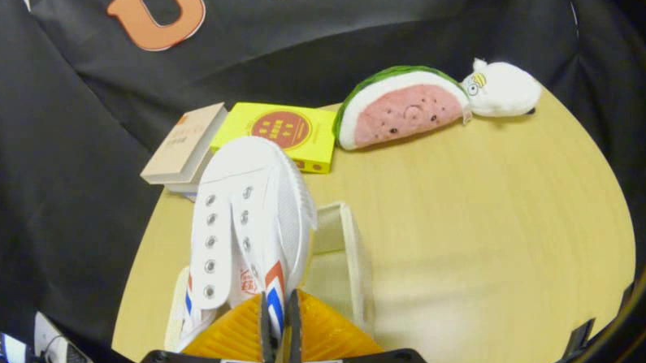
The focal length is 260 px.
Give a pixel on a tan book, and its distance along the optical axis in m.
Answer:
(182, 144), 0.573 m

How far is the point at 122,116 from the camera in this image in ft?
2.502

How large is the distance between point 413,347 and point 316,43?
788 millimetres

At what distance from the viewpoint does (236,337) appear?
0.088 metres

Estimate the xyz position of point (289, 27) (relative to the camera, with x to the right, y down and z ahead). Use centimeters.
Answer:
(-7.4, -47.7, 58.5)

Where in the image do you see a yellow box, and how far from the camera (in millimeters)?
[281, 133], 548 millimeters

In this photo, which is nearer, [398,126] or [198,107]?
[398,126]

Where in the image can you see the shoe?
(249, 218)

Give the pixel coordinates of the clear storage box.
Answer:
(350, 260)

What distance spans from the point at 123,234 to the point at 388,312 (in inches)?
37.82

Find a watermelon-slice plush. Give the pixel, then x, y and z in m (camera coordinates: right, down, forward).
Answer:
[401,110], at (0.156, -0.154, 0.475)

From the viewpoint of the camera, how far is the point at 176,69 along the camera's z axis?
65.8cm

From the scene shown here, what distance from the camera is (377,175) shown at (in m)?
0.515

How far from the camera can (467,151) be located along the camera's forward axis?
1.585 ft

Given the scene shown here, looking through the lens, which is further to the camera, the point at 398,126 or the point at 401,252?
the point at 398,126

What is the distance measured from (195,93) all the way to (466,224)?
0.844m

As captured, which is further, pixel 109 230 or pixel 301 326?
pixel 109 230

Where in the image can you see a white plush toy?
(503, 89)

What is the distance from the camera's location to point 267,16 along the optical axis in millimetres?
557

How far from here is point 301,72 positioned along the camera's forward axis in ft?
2.283

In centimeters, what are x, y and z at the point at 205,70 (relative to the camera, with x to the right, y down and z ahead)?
(-34.7, -39.3, 67.4)

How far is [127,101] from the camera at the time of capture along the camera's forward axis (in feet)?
2.351

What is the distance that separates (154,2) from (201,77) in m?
0.350
